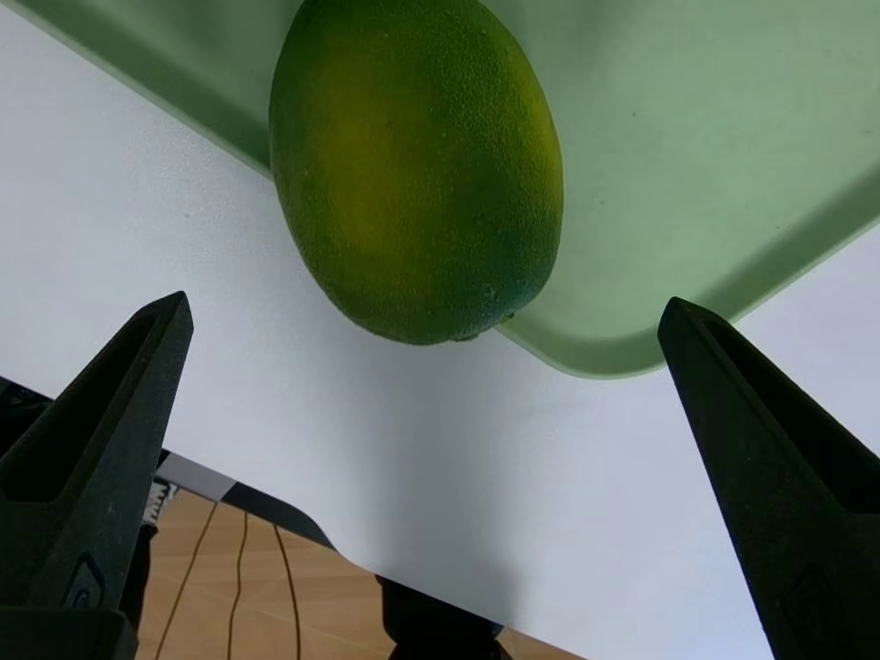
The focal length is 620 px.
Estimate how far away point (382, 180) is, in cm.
11.7
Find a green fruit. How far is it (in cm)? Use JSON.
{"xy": [413, 140], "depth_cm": 11.4}
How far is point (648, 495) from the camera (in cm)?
27.6
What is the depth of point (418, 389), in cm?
23.6
